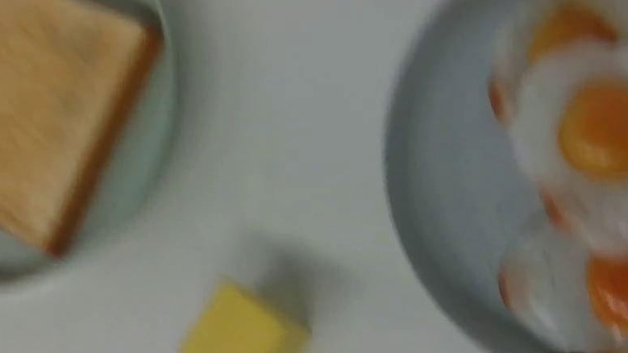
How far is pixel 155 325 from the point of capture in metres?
0.342

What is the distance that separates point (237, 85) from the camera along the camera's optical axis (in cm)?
36.0

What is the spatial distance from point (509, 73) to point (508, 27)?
0.074ft

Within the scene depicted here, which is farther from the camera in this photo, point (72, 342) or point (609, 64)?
point (72, 342)

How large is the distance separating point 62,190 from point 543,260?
220mm

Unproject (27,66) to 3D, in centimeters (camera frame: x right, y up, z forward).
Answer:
(-13.7, 5.2, 37.2)

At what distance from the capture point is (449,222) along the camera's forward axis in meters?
0.309

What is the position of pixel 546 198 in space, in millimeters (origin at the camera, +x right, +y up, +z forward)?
(92, -9, 284)

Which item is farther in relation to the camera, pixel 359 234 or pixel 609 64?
pixel 359 234

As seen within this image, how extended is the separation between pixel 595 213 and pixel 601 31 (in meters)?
0.079

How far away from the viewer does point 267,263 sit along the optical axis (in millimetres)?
333

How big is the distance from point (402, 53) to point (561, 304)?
13.4 cm

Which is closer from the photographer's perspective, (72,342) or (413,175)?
(413,175)

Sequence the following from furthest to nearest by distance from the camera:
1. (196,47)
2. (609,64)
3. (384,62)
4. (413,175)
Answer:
(196,47)
(384,62)
(413,175)
(609,64)

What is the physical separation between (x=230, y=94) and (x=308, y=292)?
0.343 ft

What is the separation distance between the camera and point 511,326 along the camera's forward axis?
28.9cm

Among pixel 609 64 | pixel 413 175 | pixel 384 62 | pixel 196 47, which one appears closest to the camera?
pixel 609 64

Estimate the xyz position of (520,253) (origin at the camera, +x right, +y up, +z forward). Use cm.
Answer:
(8.4, -3.1, 29.3)

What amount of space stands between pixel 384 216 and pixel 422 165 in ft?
0.092

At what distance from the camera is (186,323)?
1.108ft

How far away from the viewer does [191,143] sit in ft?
1.182

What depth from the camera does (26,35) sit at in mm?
376

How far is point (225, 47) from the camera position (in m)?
0.367
